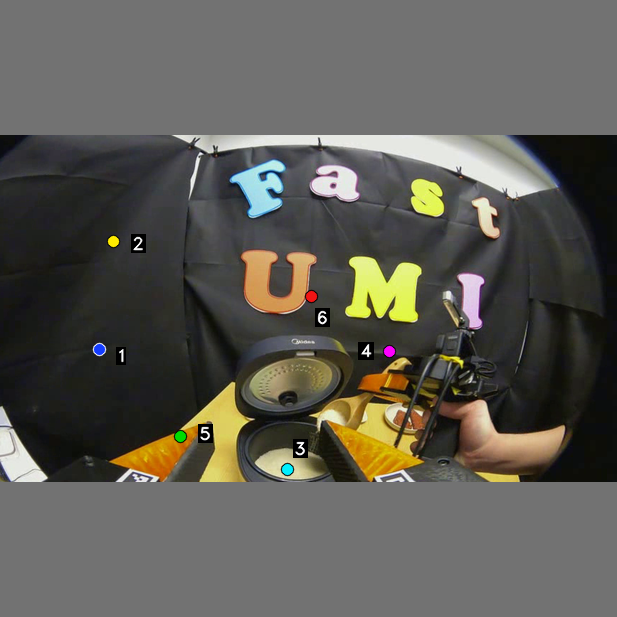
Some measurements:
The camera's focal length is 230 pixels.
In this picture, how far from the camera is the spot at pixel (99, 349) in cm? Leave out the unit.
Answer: 54.9
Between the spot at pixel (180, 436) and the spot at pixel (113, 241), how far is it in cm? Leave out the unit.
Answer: 88.2
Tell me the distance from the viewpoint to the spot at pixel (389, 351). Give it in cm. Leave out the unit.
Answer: 96.1
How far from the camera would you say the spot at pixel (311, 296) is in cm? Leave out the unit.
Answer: 95.7
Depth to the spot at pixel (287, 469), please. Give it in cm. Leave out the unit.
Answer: 36.3
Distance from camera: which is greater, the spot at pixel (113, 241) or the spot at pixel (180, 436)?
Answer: spot at pixel (113, 241)
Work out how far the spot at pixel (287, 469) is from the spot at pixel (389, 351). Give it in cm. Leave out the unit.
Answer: 73.8
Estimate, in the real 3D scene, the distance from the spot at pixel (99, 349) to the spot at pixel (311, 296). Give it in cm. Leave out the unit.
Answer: 88.8
